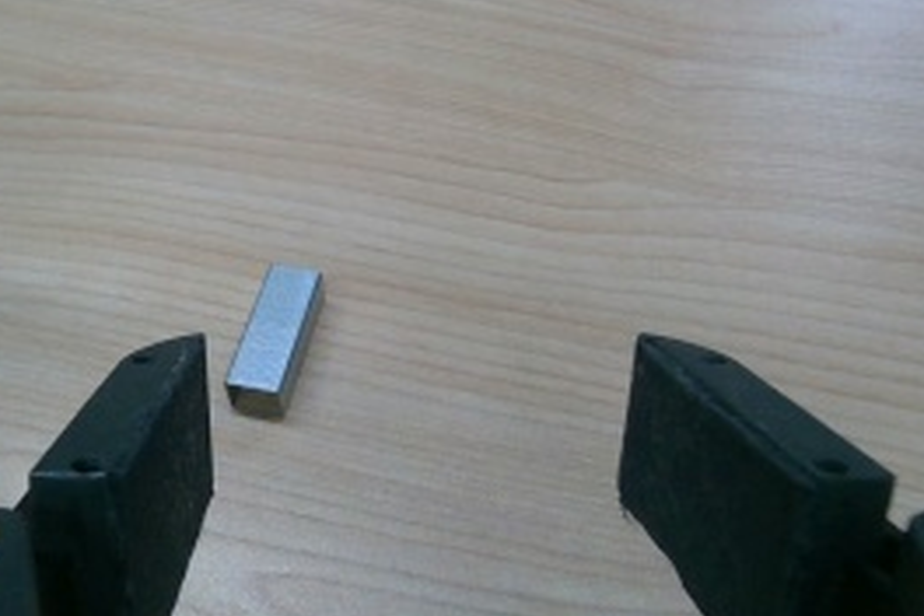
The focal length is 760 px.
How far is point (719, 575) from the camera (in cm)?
8.0
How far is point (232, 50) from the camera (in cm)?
25.3
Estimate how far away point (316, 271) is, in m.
0.181
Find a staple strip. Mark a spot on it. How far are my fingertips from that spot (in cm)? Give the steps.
Where the fingertips would meet: pixel (412, 383), depth ≈ 11.2 cm
Staple strip: pixel (278, 337), depth ≈ 17.0 cm
Ahead = object depth - fingertip depth = 17.0 - 11.2 = 5.8 cm
Right of the fingertips ≈ -2.5 cm
Down from the fingertips ≈ -0.7 cm
Total distance = √(ahead² + right² + down²) = √(5.8² + (-2.5)² + (-0.7)²) = 6.4 cm
